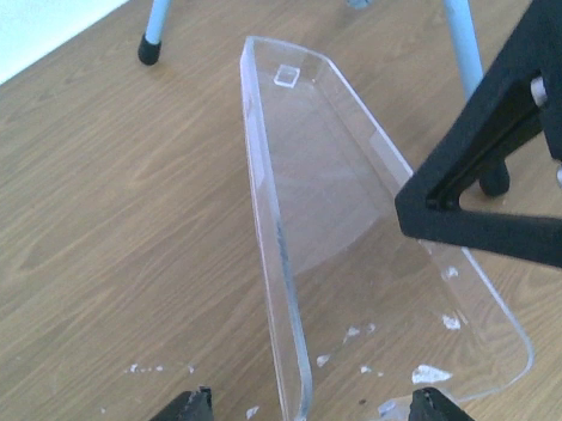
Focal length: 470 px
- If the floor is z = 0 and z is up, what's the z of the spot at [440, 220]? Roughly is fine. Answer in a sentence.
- The spot at [440, 220] is 15 cm above the floor.
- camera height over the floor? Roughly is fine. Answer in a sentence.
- The camera is 28 cm above the floor.
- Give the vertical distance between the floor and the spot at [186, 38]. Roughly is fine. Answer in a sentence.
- Relative to the floor, the height of the spot at [186, 38] is 0 cm.
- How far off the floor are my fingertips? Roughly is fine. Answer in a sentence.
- The tool tip's height over the floor is 18 cm.
